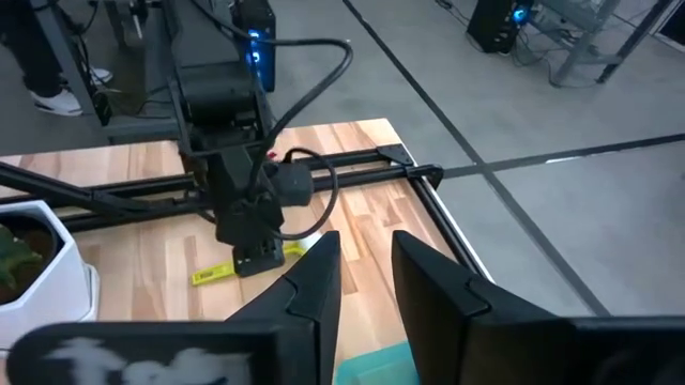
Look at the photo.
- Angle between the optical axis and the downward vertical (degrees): 42
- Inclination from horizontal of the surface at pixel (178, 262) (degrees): 0
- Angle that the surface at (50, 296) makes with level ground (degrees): 83
